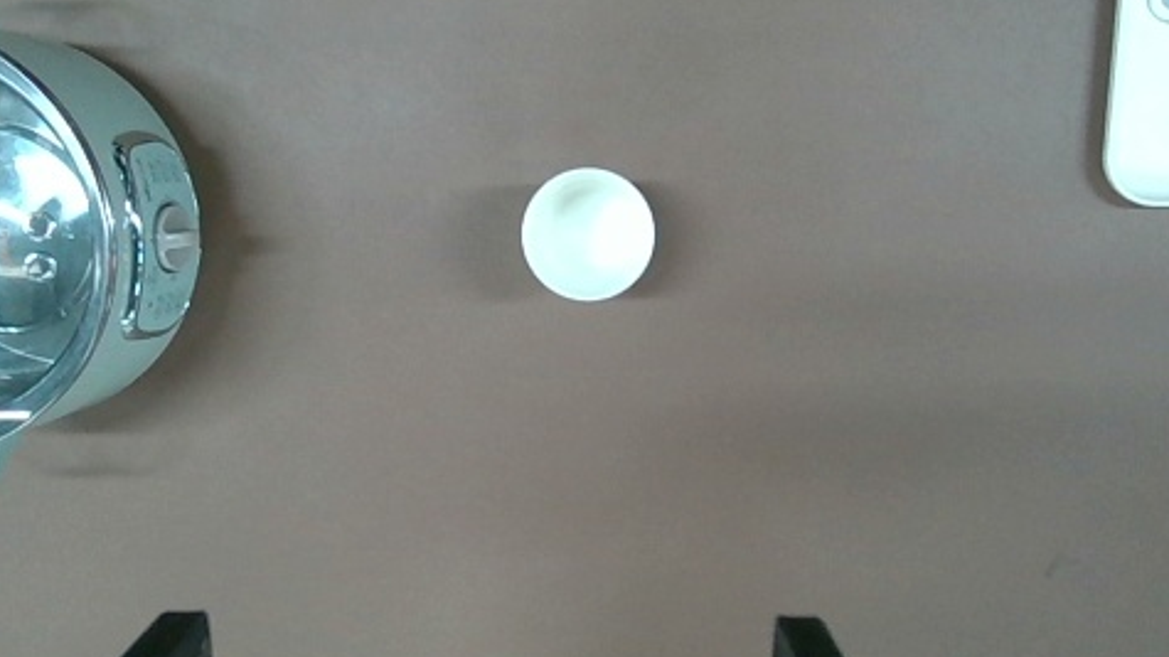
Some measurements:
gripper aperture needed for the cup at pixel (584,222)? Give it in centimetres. 7.6 centimetres
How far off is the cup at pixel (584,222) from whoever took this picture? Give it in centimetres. 56.6 centimetres
